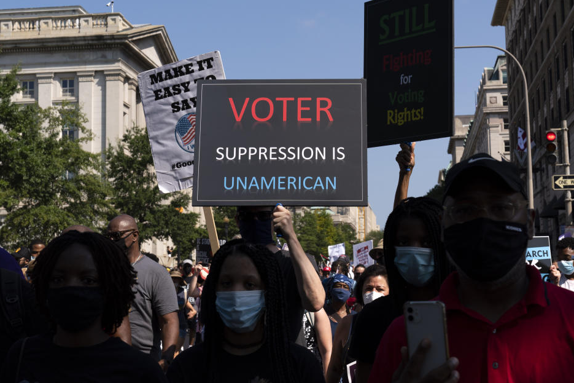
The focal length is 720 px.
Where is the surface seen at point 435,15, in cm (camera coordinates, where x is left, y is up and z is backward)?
(-117, 139, -570)

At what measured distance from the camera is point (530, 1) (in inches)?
1982

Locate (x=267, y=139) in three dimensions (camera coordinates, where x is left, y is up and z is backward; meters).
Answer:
(0.13, 0.36, -5.09)

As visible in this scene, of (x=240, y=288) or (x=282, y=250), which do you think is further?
(x=282, y=250)

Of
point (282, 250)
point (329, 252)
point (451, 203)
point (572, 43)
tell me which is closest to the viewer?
point (451, 203)

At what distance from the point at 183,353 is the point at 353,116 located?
8.14 feet

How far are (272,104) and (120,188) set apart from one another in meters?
44.8

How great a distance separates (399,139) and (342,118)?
0.68m

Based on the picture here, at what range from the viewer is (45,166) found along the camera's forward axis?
112 feet

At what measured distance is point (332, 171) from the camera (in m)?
5.01

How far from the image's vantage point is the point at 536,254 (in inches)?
523

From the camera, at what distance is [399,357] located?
224 centimetres

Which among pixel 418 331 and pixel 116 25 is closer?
pixel 418 331

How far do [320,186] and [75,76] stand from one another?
63.8 m

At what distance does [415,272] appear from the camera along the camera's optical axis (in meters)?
3.32

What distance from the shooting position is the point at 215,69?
281 inches

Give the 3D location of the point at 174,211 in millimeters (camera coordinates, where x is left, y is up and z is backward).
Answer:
(7804, -1407, -50204)

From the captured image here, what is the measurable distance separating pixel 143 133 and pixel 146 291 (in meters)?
46.6

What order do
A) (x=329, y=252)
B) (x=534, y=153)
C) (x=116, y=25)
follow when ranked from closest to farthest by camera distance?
(x=329, y=252), (x=534, y=153), (x=116, y=25)

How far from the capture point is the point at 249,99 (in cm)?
517

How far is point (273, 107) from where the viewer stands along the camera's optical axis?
5.16 m

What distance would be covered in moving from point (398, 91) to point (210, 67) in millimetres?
2133

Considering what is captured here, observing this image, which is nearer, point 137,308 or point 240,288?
point 240,288
